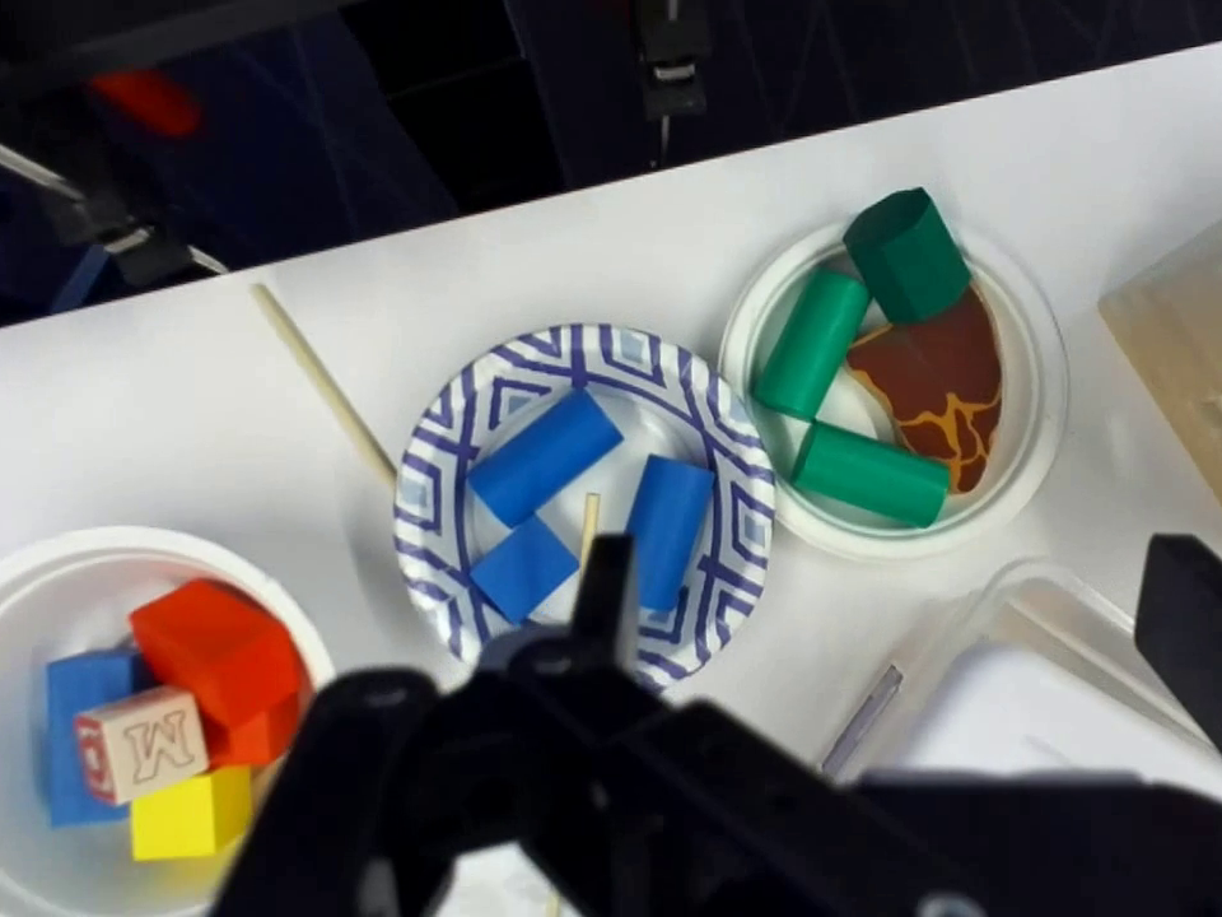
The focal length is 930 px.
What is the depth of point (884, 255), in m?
0.369
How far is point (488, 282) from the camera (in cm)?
40.5
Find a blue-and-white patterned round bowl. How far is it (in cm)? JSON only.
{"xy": [583, 344], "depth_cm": 37.4}
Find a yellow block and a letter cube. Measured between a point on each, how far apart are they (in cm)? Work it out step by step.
Yellow block: pixel (191, 817), depth ≈ 33.6 cm
Letter cube: pixel (150, 745), depth ≈ 32.1 cm
Offset across the image ≈ 3.1 cm
Depth offset = 33.6 − 32.1 = 1.5 cm
Distance = √(offset across the image² + depth offset²) = √(3.1² + 1.5²) = 3.4 cm
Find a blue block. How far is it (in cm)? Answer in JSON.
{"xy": [65, 769], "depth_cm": 33.8}
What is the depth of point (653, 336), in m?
0.375
